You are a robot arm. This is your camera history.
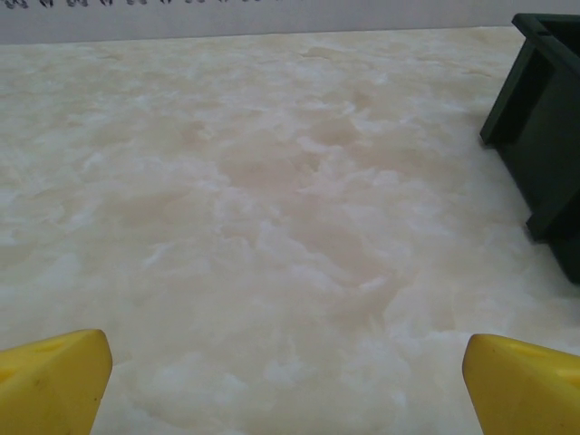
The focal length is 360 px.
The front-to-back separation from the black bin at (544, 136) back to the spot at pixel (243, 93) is 111mm.
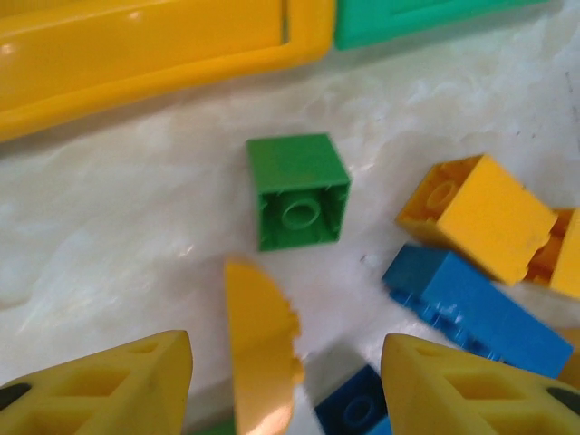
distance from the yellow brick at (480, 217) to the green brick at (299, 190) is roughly 64mm
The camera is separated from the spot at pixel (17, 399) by 60mm.
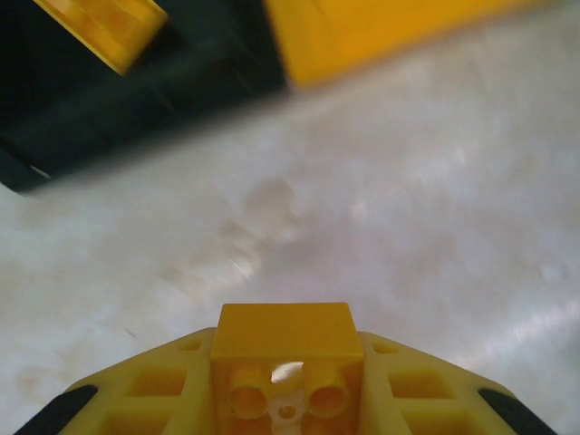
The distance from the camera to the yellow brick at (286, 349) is 68mm.
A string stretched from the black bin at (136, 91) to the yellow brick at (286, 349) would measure 106mm.
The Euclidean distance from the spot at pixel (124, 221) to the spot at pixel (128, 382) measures 123mm.
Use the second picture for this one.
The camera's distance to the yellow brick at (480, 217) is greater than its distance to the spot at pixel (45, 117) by 23mm.
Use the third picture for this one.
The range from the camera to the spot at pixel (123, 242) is 174mm.
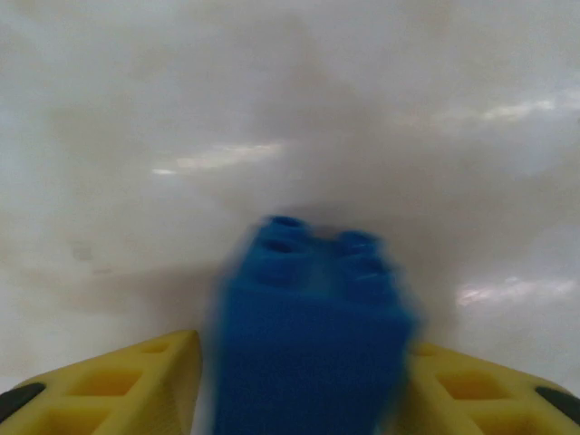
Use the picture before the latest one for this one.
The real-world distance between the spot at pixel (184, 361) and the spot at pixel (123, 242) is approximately 117mm.
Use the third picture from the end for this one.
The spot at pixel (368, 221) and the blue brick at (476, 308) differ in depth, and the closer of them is the blue brick at (476, 308).
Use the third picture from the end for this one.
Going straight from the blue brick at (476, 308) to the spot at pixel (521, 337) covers 22mm.
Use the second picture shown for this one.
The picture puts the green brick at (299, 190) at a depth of 123mm.
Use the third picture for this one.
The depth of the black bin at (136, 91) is 127mm.
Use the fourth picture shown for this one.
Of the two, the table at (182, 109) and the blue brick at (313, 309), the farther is the table.
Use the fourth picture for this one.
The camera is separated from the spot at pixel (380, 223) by 84mm.
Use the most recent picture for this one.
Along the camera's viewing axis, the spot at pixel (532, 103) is 74mm out.
